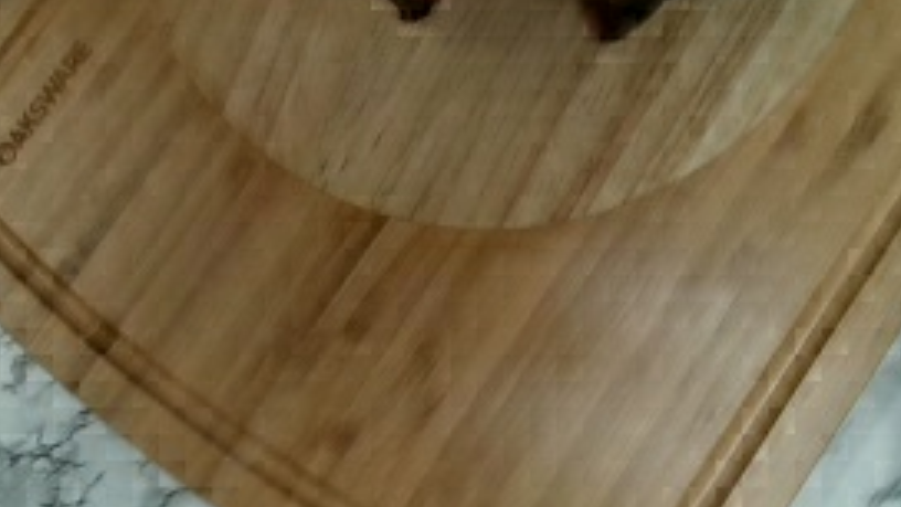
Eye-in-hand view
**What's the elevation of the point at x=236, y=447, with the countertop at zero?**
1.7 cm

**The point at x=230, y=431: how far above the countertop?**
1.7 cm

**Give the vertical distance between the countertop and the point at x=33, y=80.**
1.7 cm

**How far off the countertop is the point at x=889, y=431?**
0.0 cm

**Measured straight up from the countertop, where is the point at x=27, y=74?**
1.7 cm

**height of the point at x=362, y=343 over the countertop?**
1.6 cm

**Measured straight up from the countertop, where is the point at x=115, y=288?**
1.7 cm

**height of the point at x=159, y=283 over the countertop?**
1.6 cm

